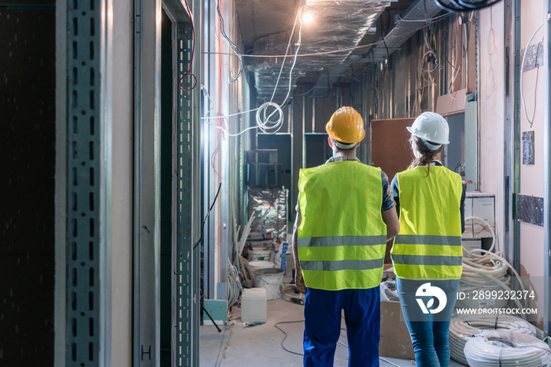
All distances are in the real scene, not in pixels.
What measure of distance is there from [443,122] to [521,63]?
189cm

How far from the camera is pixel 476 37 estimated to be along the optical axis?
4480 mm

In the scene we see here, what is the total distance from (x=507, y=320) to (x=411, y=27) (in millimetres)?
3688

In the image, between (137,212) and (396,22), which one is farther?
(396,22)

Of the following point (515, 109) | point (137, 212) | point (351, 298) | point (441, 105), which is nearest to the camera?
point (137, 212)

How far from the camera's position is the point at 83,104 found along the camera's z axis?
963 mm

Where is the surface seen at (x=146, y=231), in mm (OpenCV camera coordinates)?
(-437, 161, 1485)

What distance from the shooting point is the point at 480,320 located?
127 inches

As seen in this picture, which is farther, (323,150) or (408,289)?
(323,150)

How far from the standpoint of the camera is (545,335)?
10.2ft

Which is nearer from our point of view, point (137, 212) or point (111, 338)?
point (111, 338)

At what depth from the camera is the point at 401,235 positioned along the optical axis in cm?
219

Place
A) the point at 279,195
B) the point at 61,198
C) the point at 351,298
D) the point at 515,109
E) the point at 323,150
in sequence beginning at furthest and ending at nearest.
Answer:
1. the point at 323,150
2. the point at 279,195
3. the point at 515,109
4. the point at 351,298
5. the point at 61,198

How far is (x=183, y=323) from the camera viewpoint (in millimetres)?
2055

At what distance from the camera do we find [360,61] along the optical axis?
24.4 feet

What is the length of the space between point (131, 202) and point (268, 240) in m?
4.89

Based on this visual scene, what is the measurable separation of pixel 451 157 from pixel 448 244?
339 cm

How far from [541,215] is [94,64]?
3.50 metres

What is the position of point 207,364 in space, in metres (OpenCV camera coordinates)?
(-0.45, 1.18, 2.88)

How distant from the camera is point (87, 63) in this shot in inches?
37.9

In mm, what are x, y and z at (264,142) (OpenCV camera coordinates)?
(-296, -1052, 11430)

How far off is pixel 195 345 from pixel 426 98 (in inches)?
187

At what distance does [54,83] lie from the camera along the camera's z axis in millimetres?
1228
